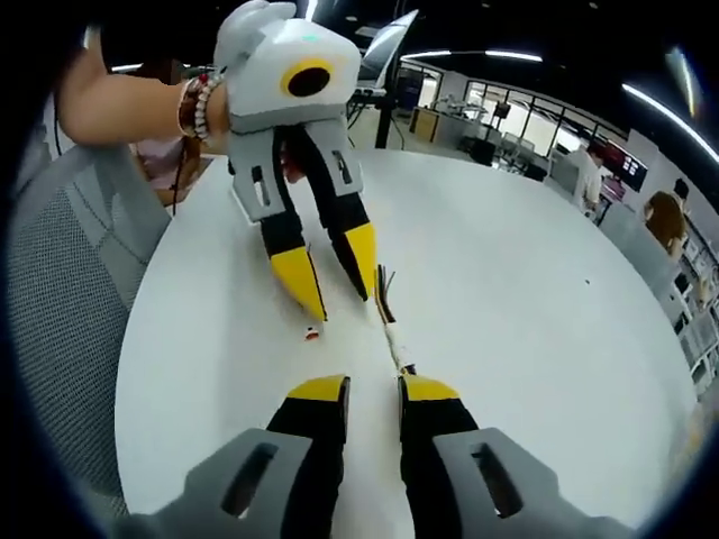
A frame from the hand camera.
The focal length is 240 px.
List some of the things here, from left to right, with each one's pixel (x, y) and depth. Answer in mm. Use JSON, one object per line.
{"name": "white cable", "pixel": [399, 352], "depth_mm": 158}
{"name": "gray mesh chair", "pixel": [494, 137], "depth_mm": 4141}
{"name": "computer monitor", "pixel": [502, 109], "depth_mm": 3258}
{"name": "gray mesh chair", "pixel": [509, 143], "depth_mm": 4134}
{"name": "gray mesh chair", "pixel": [524, 156], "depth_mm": 3960}

